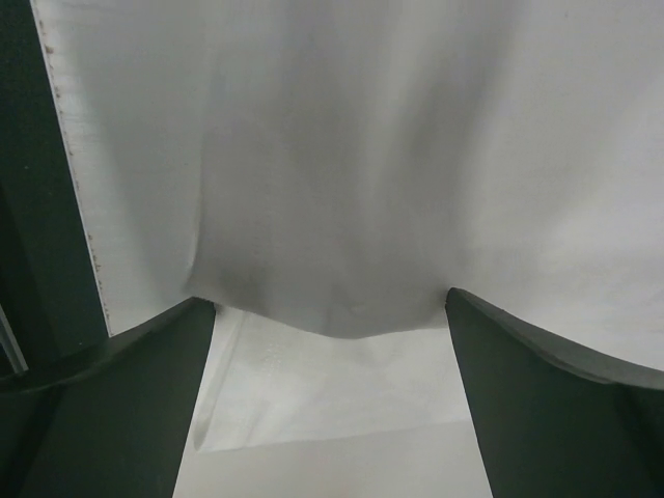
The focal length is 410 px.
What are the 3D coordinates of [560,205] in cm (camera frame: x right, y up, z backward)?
(9.0, 1.9, -15.8)

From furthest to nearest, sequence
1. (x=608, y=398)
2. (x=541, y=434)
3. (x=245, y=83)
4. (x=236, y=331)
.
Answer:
1. (x=236, y=331)
2. (x=245, y=83)
3. (x=541, y=434)
4. (x=608, y=398)

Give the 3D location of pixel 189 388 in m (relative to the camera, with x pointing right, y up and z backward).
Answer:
(-0.044, -0.041, -0.124)

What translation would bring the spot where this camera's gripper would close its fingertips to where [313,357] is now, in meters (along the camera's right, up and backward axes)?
(-0.007, -0.029, -0.032)

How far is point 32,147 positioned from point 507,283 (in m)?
0.179

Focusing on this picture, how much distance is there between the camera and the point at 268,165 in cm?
12.3

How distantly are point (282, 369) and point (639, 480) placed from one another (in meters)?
0.140

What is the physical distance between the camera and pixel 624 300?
0.212 m

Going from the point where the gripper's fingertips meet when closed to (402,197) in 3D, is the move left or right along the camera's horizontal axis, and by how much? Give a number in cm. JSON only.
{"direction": "right", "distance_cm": 2.5}

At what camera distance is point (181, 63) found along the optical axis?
10.1 cm

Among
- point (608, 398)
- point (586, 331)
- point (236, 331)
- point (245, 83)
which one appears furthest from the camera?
point (586, 331)

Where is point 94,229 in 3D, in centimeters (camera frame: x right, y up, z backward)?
(-7.3, 0.8, -12.3)

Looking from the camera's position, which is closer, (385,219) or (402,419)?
(385,219)

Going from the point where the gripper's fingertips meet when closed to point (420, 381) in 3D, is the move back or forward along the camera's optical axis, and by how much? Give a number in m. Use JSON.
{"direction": "forward", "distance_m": 0.064}

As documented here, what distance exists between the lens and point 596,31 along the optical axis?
0.396 feet

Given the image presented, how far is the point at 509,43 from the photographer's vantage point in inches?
4.62

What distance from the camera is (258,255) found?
0.142 m

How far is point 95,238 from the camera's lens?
124 mm

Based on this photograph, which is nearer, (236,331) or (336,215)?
(336,215)

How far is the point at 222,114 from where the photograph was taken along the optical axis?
111 millimetres

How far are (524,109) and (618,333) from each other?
0.571 ft

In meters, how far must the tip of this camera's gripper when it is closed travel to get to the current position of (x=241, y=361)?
0.053

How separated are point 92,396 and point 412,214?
4.33 inches

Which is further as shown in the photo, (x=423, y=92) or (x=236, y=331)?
(x=236, y=331)

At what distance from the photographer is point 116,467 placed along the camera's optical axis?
3.28 inches

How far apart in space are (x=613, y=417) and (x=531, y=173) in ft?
0.341

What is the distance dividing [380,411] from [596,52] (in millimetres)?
188
